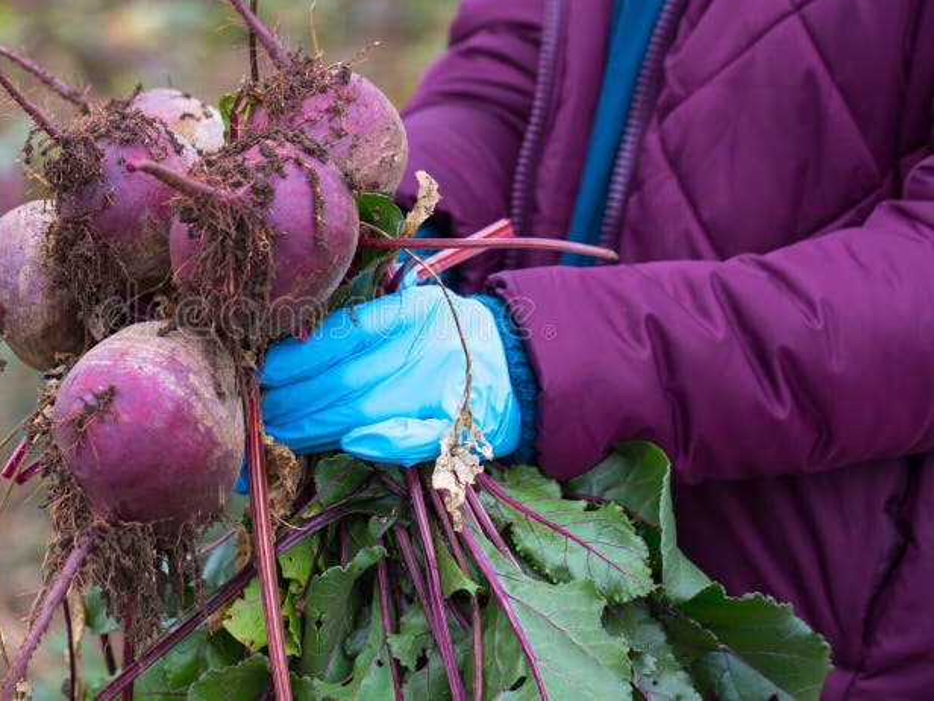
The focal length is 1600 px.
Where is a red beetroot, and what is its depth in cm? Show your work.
Pixel: (152, 427)
Edges: (131, 325), (172, 531)
Size in the image = sqrt((172 - 131)^2 + (531 - 325)^2) = 210 px
Real size: about 9.1 cm
Distance = focal length * real size / size in the image = 1600 * 9.1 / 210 = 69.3 cm
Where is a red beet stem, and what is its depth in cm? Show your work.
Pixel: (488, 243)
Edges: (361, 240), (616, 255)
Size in the image = sqrt((616 - 361)^2 + (255 - 240)^2) = 255 px
Real size: about 12.1 cm
Distance = focal length * real size / size in the image = 1600 * 12.1 / 255 = 75.9 cm
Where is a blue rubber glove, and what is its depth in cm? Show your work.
Pixel: (391, 381)
Edges: (264, 396), (507, 366)
Size in the image = sqrt((507 - 264)^2 + (396 - 366)^2) = 245 px
Real size: about 11.7 cm
Distance = focal length * real size / size in the image = 1600 * 11.7 / 245 = 76.4 cm
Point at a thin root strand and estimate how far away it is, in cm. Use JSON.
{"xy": [18, 61], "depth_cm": 77.2}
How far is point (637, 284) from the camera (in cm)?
75.2
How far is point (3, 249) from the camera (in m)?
0.762
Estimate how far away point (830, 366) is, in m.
0.713
